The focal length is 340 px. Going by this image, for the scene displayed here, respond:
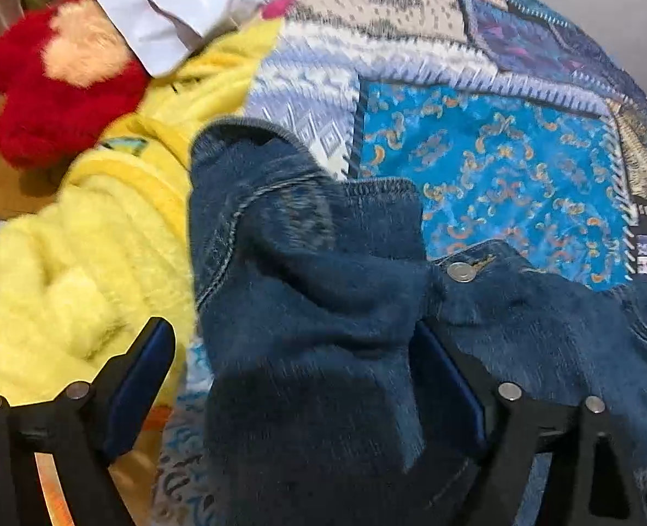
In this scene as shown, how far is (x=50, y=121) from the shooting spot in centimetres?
21.5

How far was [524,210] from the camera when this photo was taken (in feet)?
0.736

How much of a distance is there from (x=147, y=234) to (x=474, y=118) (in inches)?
9.82

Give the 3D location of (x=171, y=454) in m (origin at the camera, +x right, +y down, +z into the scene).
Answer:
(-0.068, 0.092, 0.128)

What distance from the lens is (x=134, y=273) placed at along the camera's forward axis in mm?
143

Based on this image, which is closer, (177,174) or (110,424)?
(110,424)

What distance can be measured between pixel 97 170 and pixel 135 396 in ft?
0.538

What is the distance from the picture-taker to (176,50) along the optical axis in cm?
28.8

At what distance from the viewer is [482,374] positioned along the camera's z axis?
0.083m

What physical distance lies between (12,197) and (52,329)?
27.7 cm

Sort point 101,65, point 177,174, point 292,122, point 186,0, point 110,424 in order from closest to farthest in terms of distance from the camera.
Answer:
point 110,424 < point 177,174 < point 292,122 < point 101,65 < point 186,0

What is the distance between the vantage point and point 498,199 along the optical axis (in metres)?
0.228

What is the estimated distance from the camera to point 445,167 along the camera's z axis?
0.232 m

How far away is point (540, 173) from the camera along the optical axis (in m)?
0.227

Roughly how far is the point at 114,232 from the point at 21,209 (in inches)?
9.70

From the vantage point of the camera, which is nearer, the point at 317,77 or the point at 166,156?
the point at 166,156

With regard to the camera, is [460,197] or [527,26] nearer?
[460,197]

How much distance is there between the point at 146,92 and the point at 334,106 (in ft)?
0.704

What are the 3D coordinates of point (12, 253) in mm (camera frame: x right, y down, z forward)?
(-191, 0, 142)

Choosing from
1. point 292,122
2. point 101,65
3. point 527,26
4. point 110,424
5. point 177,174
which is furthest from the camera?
point 527,26

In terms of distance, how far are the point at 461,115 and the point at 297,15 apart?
0.223 m

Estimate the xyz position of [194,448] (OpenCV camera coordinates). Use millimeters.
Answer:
(-58, 89, 132)

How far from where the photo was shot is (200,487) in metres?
0.130
